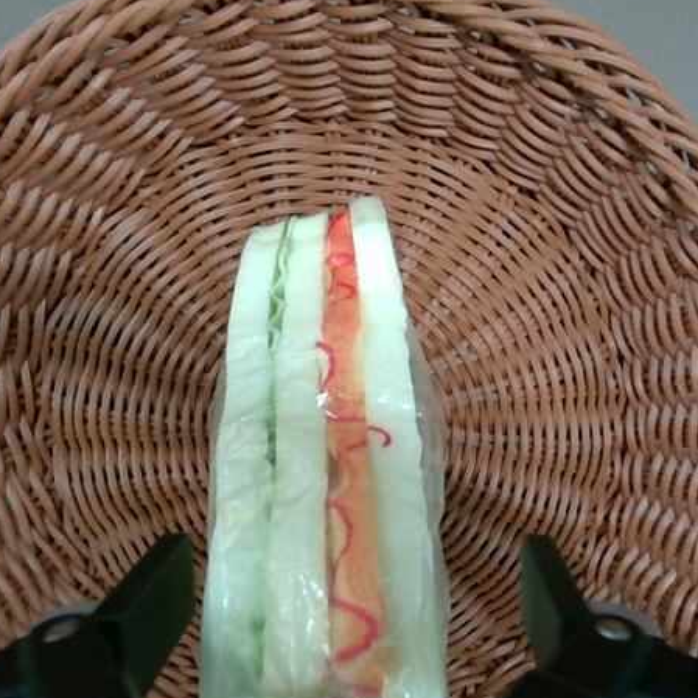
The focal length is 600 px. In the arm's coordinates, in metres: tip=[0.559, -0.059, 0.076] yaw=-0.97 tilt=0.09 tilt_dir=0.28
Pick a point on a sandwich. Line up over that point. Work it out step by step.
Sandwich: pixel (325, 487)
Going straight down, the gripper lands at: (362, 549)
Error right in the picture ≈ -0.007 m
Error up in the picture ≈ 0.025 m
Picture right, in the arm's axes = (cos(yaw), sin(yaw)) = (cos(-0.97), sin(-0.97)) = (0.565, -0.825)
Picture up, in the arm's axes = (-sin(yaw), cos(yaw)) = (0.825, 0.565)
Move = error right · picture right + error up · picture up = -0.007 · (0.565, -0.825) + 0.025 · (0.825, 0.565) = (0.017, 0.020) m
Target = tip + move = (0.559, -0.059) + (0.017, 0.020) = (0.576, -0.039) m
Distance to move = √(0.017² + 0.020²) = 0.026 m
Already lined up (within 0.02 m)? 0.026 ≥ 0.02, so no
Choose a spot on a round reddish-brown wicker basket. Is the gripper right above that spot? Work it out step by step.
Round reddish-brown wicker basket: pixel (605, 316)
Going straight down, the gripper lands at: (362, 549)
Error right in the picture ≈ 0.088 m
Error up in the picture ≈ 0.061 m
Picture right, in the arm's axes = (cos(yaw), sin(yaw)) = (cos(-0.97), sin(-0.97)) = (0.565, -0.825)
Picture up, in the arm's axes = (-sin(yaw), cos(yaw)) = (0.825, 0.565)
Move = error right · picture right + error up · picture up = 0.088 · (0.565, -0.825) + 0.061 · (0.825, 0.565) = (0.100, -0.038) m
Target = tip + move = (0.559, -0.059) + (0.100, -0.038) = (0.659, -0.097) m
Distance to move = √(0.100² + (-0.038)²) = 0.107 m
Lined up (within 0.02 m)? 0.107 ≥ 0.02, so no
